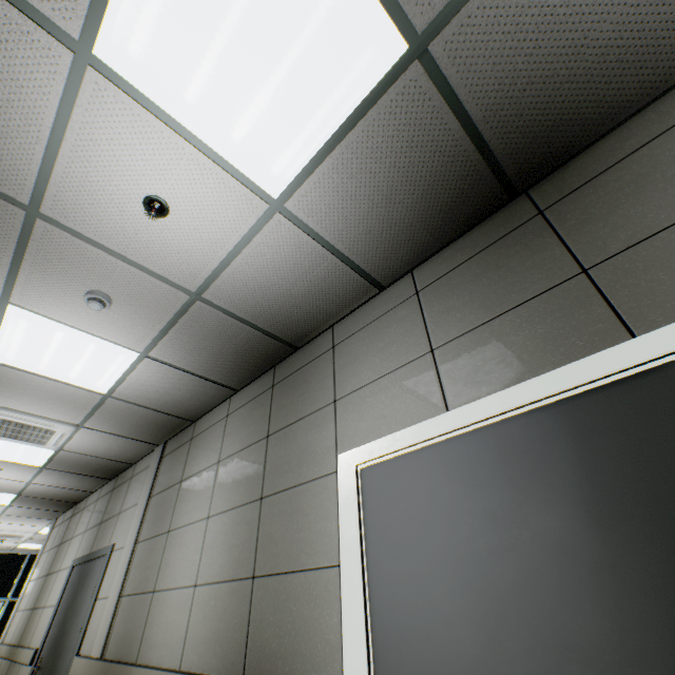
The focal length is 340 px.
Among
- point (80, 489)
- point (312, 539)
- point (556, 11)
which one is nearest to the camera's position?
point (556, 11)

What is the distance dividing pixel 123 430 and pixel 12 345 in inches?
70.2

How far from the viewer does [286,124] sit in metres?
1.66

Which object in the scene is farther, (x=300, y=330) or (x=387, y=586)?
(x=300, y=330)

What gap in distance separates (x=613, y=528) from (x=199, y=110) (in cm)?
235

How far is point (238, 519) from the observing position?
2.64 meters

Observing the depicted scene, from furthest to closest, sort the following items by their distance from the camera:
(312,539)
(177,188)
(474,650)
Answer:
1. (312,539)
2. (177,188)
3. (474,650)

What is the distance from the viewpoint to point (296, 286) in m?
2.48

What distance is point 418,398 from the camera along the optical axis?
6.23 feet

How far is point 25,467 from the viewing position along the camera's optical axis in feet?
17.1

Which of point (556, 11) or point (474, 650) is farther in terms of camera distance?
point (556, 11)

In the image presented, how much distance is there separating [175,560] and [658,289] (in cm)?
393

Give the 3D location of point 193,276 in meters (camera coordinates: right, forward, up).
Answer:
(-1.01, 2.38, 0.43)

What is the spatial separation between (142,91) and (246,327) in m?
1.65

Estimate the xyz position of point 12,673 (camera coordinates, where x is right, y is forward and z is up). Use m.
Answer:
(-5.03, 5.22, -5.19)

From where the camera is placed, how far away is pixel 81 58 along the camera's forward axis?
4.75 ft

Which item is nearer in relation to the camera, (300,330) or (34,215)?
(34,215)

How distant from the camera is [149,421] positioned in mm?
4109

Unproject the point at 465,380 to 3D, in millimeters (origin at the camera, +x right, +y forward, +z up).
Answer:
(658, 1732, -219)

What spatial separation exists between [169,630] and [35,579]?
22.4 feet

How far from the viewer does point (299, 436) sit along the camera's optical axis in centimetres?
254

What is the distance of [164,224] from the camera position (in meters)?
2.05

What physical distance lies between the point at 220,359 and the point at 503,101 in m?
2.77
